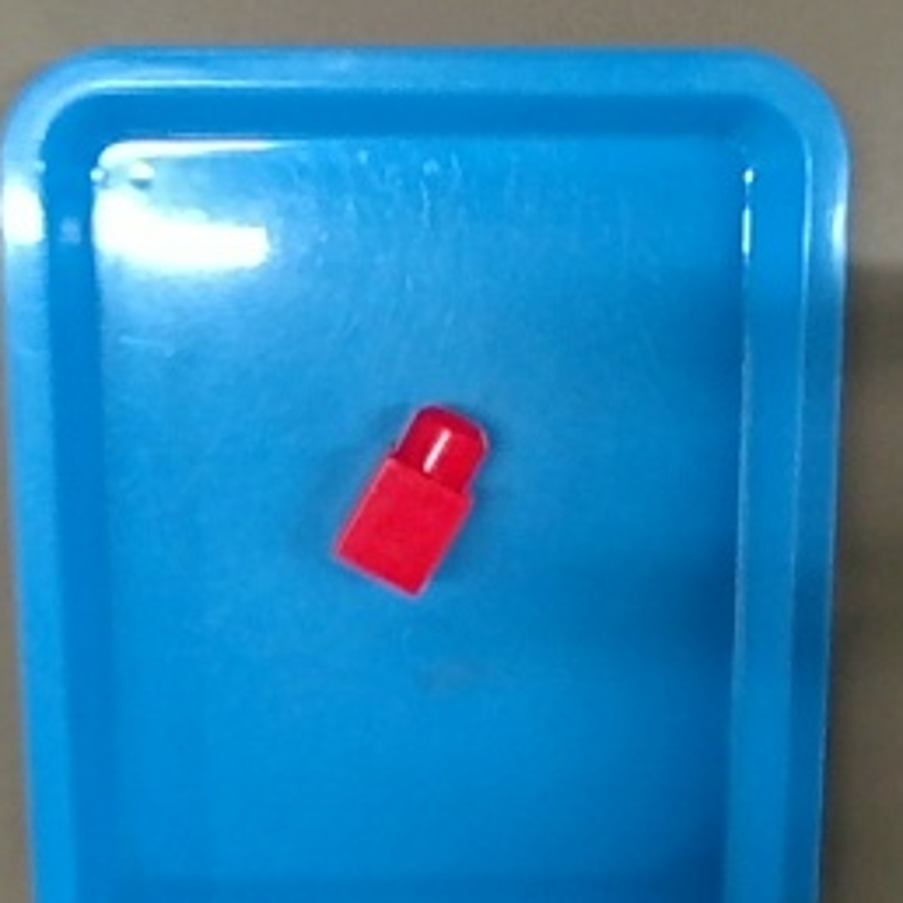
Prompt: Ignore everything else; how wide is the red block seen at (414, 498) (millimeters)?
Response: I'd estimate 32 mm.

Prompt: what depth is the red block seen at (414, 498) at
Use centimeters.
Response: The camera is 43.5 cm from the red block seen at (414, 498).

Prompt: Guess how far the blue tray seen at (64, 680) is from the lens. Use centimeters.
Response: 45.0 cm.

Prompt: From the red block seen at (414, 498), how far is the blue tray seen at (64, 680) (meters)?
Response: Around 0.132 m, point to point.

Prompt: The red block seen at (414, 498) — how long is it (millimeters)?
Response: Roughly 60 mm at its longest.

